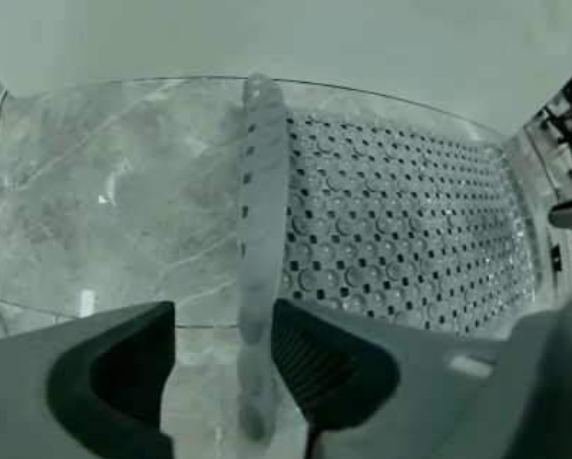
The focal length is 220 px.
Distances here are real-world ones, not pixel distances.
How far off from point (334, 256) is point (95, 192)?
0.279m

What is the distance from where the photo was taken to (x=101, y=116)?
8.07 inches

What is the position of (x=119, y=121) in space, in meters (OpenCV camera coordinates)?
(-0.220, -0.147, 0.213)

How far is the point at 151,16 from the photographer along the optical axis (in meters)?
0.164

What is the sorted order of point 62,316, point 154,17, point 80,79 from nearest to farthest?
point 62,316, point 154,17, point 80,79

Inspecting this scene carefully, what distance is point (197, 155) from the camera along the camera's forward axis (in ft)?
0.761

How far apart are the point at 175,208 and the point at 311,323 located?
189mm

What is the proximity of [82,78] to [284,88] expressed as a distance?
343 millimetres

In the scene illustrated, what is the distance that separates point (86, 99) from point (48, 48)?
111 millimetres

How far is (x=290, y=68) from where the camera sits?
299 millimetres

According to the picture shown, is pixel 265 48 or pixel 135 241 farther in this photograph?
pixel 265 48

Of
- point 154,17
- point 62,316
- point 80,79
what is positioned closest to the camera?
point 62,316

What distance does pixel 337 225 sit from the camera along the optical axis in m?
0.250

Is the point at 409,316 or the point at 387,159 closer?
the point at 409,316

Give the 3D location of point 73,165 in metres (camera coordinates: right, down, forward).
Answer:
(-0.258, -0.075, 0.178)

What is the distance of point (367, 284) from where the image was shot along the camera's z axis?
0.241 meters

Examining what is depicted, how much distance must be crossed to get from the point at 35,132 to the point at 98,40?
17.4 cm

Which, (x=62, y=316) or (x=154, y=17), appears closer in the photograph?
(x=62, y=316)

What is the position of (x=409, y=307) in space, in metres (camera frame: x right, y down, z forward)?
(0.145, 0.091, 0.248)

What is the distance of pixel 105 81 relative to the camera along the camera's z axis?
21.9 cm

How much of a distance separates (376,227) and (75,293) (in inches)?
13.40

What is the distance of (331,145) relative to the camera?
28.6cm

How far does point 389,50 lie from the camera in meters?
0.292
